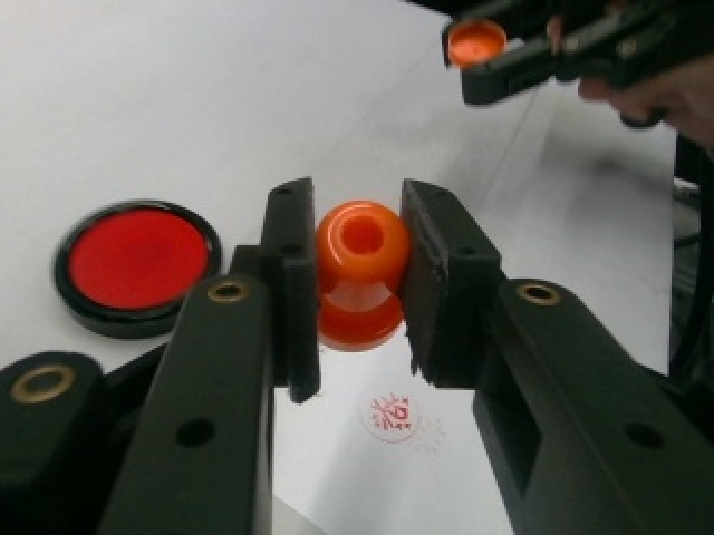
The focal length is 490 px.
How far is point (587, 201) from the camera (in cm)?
29.5
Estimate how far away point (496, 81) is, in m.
0.222
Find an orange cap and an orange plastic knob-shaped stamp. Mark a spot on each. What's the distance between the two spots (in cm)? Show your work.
Orange cap: pixel (476, 36), depth ~ 23.7 cm
Orange plastic knob-shaped stamp: pixel (360, 230), depth ~ 9.0 cm
Gap in the image plane ~ 12.7 cm
Depth gap = 23.7 - 9.0 = 14.7 cm
Straight-line distance = sqrt(gap in the image plane**2 + depth gap**2) = sqrt(12.7**2 + 14.7**2) = 19.4 cm
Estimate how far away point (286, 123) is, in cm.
30.4
